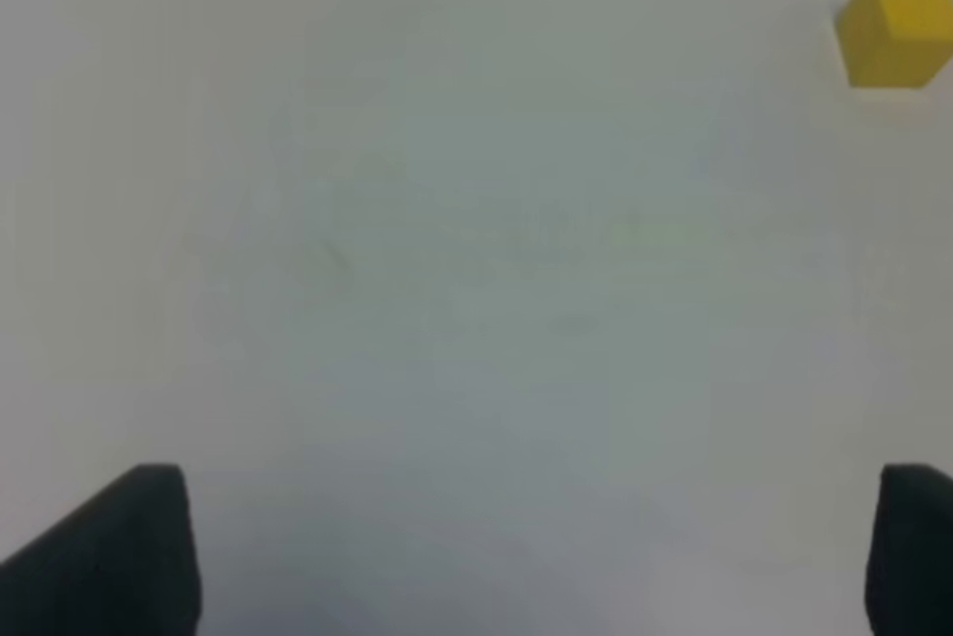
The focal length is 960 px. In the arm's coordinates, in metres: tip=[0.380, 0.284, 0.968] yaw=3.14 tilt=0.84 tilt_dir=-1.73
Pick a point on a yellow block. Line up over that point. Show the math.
Yellow block: pixel (899, 29)
Where the gripper would land: (408, 623)
Offset right in the picture ≈ 0.216 m
Offset up in the picture ≈ 0.257 m
Picture right, in the arm's axes = (cos(yaw), sin(yaw)) = (cos(3.14), sin(3.14)) = (-1.000, 0.002)
Picture up, in the arm's axes = (-sin(yaw), cos(yaw)) = (-0.002, -1.000)
Move = offset right · picture right + offset up · picture up = 0.216 · (-1.000, 0.002) + 0.257 · (-0.002, -1.000) = (-0.217, -0.257) m
Goal = tip + move = (0.380, 0.284) + (-0.217, -0.257) = (0.163, 0.027) m
Distance to move = √((-0.217)² + (-0.257)²) = 0.336 m
Lined up before the move (within 0.02 m)? 0.336 ≥ 0.02, so no
